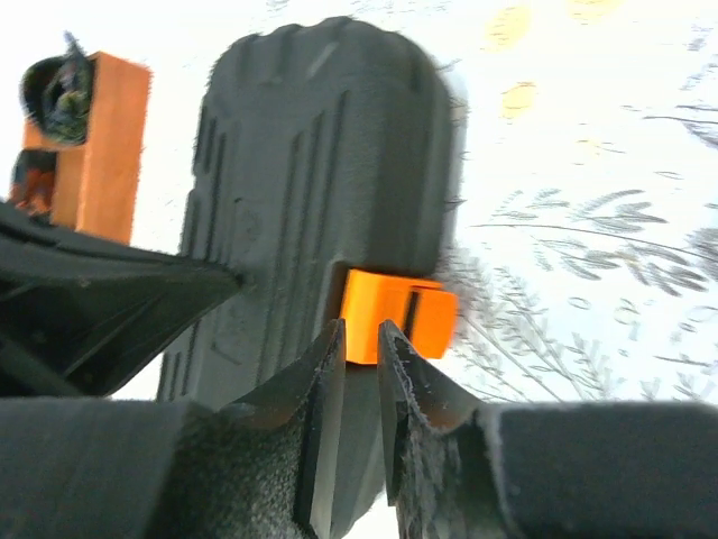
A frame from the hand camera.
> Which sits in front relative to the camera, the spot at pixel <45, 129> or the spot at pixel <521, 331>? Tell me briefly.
The spot at pixel <521, 331> is the nearer one.
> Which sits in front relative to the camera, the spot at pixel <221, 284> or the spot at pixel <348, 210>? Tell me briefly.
The spot at pixel <348, 210> is the nearer one.
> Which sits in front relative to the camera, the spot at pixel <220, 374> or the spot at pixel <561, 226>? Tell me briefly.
The spot at pixel <561, 226> is the nearer one.
